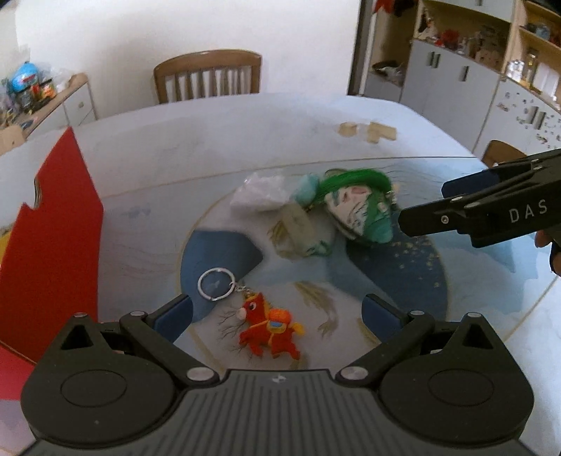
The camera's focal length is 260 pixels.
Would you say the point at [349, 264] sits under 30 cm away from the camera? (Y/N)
Y.
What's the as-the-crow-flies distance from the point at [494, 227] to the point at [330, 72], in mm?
1334 mm.
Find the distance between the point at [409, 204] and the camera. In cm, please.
28.4 cm.
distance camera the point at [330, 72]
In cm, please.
113.3 cm.
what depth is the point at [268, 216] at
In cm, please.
25.5 cm.
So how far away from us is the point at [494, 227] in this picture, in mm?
91 mm.
